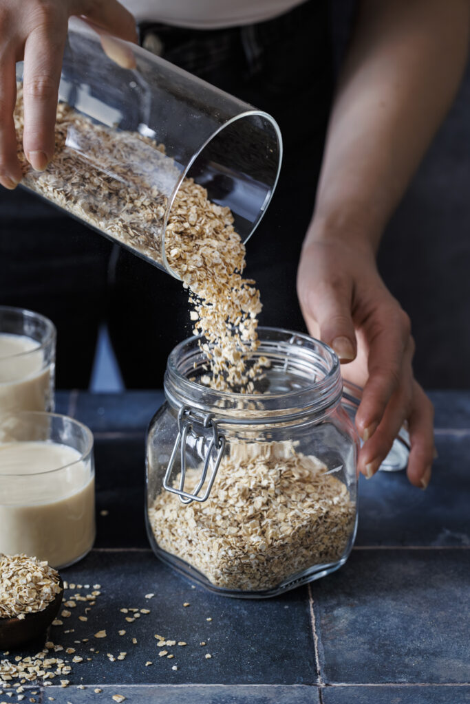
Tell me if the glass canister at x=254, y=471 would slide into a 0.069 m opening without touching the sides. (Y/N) N
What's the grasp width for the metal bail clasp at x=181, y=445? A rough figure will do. 0.03 m
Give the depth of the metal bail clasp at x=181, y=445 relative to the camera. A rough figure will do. 0.66 m
